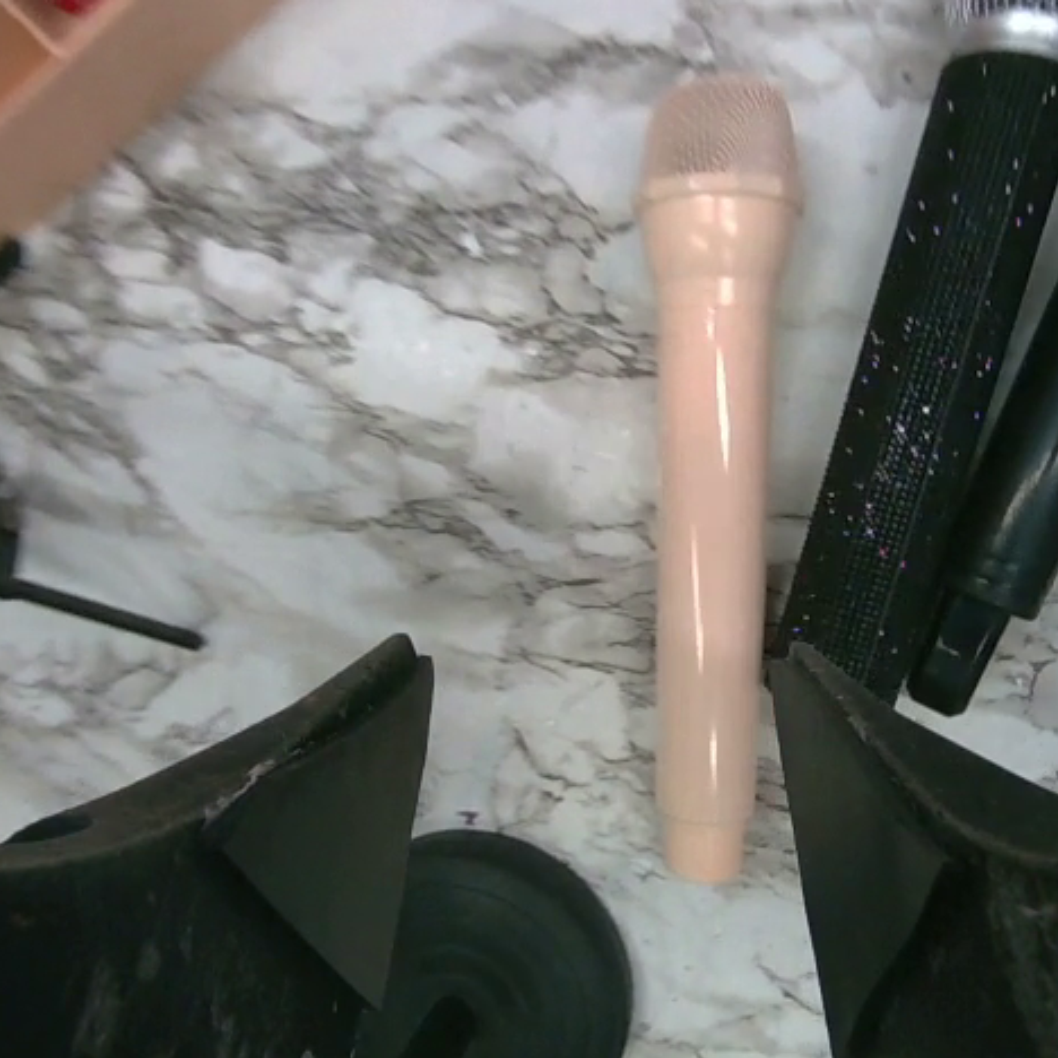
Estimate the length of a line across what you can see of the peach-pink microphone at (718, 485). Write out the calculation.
Actual size ≈ 23.0 cm
Edges: (718, 77), (718, 880)
Size in the image = 880 - 77 = 803 px
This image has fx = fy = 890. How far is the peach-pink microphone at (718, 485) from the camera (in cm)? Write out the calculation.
Depth = focal length × actual size / size in the image = 890 × 23.0 / 803 = 25.5 cm
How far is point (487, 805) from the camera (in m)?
0.31
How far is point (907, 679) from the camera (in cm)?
26.3
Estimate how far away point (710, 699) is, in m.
0.26
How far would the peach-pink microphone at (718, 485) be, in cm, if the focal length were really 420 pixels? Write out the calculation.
Depth = focal length × actual size / size in the image = 420 × 23.0 / 803 = 12.0 cm
